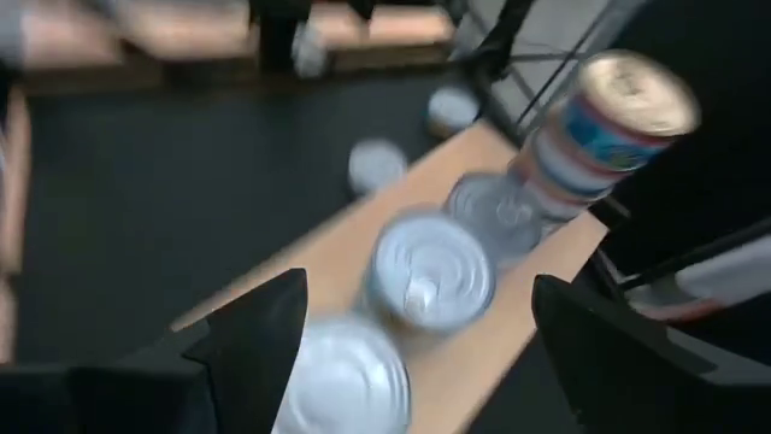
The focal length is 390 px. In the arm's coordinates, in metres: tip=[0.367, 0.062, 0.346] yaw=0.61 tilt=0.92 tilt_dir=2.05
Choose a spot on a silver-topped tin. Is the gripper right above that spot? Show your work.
Silver-topped tin: at (486, 204)
Spot straight below the gripper: (368, 369)
Error right in the picture ≈ 0.103 m
Error up in the picture ≈ 0.144 m
Picture right, in the arm's axes = (cos(yaw), sin(yaw)) = (cos(0.61), sin(0.61)) = (0.820, 0.573)
Picture up, in the arm's axes = (-sin(yaw), cos(yaw)) = (-0.573, 0.820)
Move = error right × picture right + error up × picture up = 0.103 × (0.820, 0.573) + 0.144 × (-0.573, 0.820) = (0.002, 0.177) m
Target = tip + move = (0.367, 0.062) + (0.002, 0.177) = (0.369, 0.239) m
Length of the move = √(0.002² + 0.177²) = 0.177 m
Lined up (within 0.02 m)? 0.177 ≥ 0.02, so no
